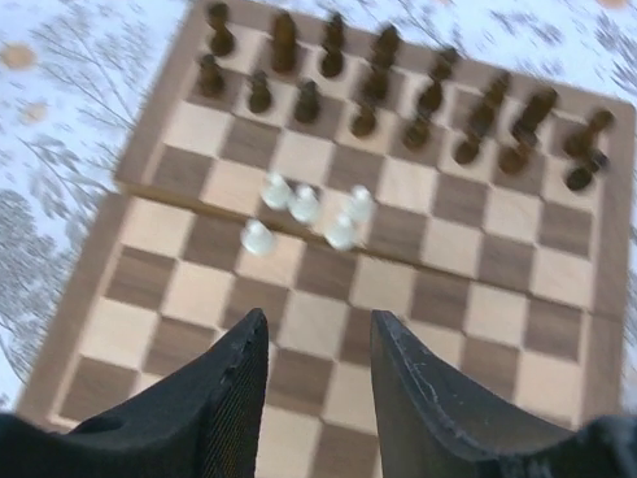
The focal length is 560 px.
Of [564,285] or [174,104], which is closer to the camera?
[564,285]

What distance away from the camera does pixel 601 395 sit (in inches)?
11.08

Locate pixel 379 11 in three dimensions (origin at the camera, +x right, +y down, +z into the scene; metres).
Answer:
(0.043, -0.159, 0.395)

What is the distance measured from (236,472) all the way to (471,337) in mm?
216

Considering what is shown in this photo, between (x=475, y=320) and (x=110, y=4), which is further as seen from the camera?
(x=110, y=4)

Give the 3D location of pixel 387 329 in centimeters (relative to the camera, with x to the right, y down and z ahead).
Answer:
(1.5, 2.0, 12.5)

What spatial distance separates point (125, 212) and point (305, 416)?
0.470 feet

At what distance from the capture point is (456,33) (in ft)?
1.286

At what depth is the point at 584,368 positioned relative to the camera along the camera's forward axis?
0.938 ft

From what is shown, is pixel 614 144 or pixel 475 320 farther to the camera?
pixel 614 144

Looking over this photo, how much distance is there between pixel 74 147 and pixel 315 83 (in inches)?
5.97

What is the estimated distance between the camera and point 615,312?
298mm

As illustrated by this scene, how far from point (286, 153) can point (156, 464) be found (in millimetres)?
278

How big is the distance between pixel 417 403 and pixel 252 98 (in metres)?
0.266

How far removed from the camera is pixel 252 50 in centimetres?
34.6

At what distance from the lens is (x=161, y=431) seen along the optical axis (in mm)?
69

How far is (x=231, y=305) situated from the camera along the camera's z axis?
287 millimetres

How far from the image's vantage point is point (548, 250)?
12.15 inches

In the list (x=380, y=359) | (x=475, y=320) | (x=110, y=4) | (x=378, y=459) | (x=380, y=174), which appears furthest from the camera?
(x=110, y=4)

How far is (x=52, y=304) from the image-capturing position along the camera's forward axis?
30.8 cm

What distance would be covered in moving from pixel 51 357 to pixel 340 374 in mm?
142

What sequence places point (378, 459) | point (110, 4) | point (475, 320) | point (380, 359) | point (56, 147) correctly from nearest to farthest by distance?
1. point (380, 359)
2. point (378, 459)
3. point (475, 320)
4. point (56, 147)
5. point (110, 4)

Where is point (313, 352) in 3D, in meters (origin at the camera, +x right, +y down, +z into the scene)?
(-0.003, 0.057, 0.281)
